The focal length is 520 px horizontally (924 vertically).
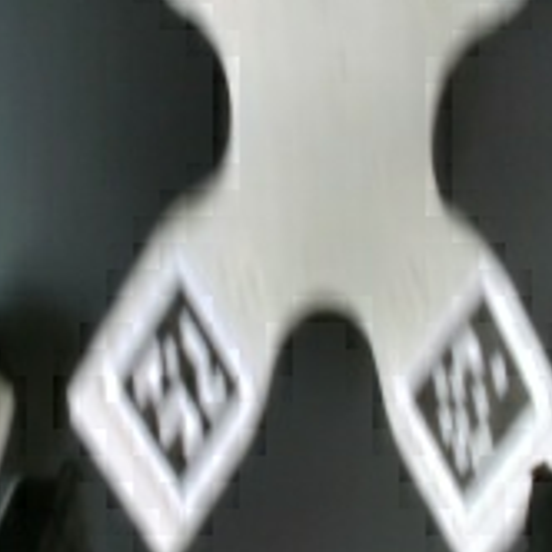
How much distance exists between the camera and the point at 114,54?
141 mm

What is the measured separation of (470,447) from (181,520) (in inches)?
2.52

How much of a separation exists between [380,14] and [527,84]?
2.51 inches

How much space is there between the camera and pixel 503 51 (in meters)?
0.140

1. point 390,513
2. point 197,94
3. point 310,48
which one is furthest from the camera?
point 390,513

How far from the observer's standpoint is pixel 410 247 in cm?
10.8

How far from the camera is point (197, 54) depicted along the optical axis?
0.140m

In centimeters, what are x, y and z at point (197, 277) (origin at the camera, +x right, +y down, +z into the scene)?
(-1.6, 0.0, 10.9)

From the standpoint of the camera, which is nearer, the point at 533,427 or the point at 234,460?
the point at 533,427

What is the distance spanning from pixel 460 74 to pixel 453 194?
0.061 ft

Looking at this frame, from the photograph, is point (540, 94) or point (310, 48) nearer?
point (310, 48)

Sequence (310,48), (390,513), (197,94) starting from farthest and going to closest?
(390,513), (197,94), (310,48)

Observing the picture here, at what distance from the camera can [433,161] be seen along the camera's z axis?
5.72 inches

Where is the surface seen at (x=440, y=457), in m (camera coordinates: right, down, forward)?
(0.036, 0.022, 0.116)

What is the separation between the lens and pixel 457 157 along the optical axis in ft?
0.477

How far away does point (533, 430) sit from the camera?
11.4 centimetres

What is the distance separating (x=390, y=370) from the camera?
0.113 m

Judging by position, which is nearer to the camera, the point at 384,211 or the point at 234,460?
the point at 384,211

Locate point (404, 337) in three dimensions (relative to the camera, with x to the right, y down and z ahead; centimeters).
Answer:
(2.7, 0.7, 11.1)

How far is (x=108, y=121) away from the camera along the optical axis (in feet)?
0.475

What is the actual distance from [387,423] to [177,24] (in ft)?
0.293

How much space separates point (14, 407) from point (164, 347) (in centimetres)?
7.5

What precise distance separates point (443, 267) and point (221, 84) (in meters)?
0.066
